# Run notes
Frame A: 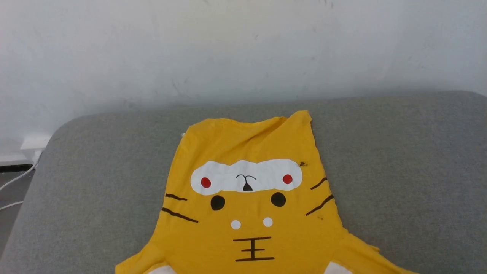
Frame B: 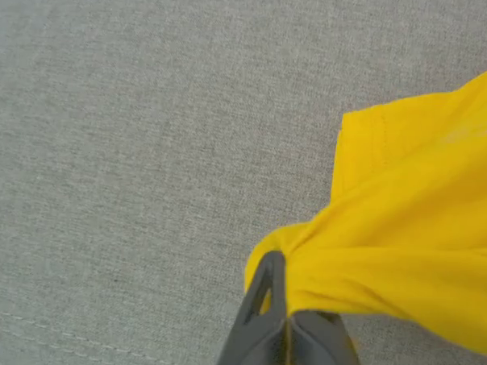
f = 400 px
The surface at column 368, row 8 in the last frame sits 19.6cm from the camera.
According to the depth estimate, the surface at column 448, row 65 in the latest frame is 17.7cm from the camera.
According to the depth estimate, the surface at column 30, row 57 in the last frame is 21.4cm from the camera.
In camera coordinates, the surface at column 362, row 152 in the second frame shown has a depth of 15.4cm.
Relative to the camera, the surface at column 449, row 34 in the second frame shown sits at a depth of 18.4cm.
